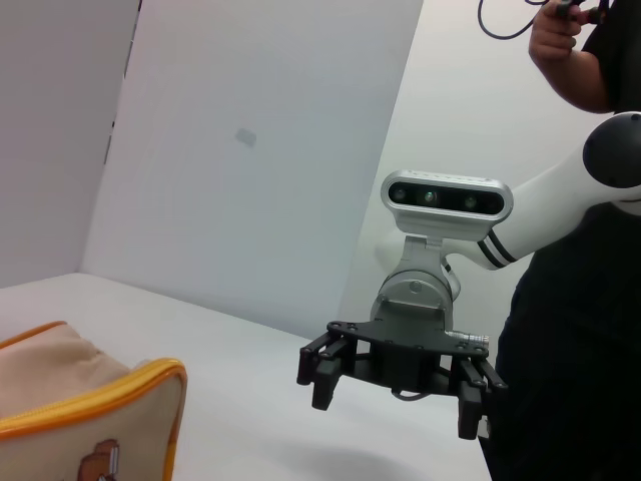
From where the picture was taken, the spot at pixel (x=113, y=355) is about 634 millimetres away.
The picture puts the spot at pixel (x=529, y=137) at a depth of 1705 millimetres.
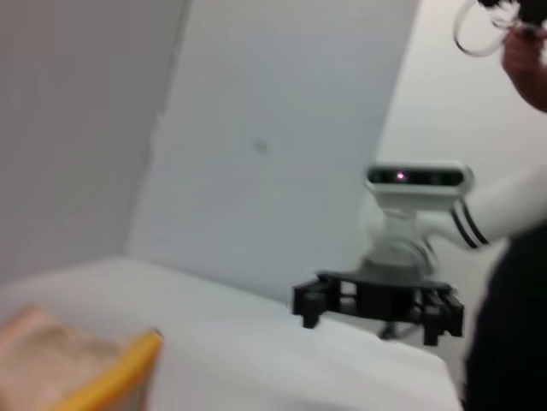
From where the picture was taken, the spot at pixel (x=150, y=221) is about 972 millimetres away.
The picture puts the spot at pixel (x=356, y=228) at a depth of 911 millimetres.
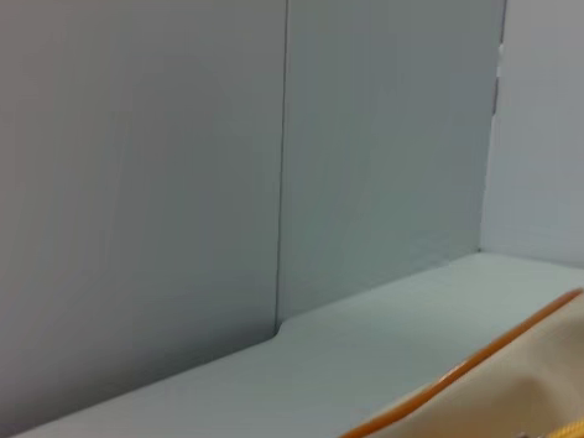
From where the picture was taken, the spot at pixel (x=197, y=67) is about 525 millimetres away.
The picture puts the spot at pixel (x=206, y=3) at a depth of 524 millimetres.
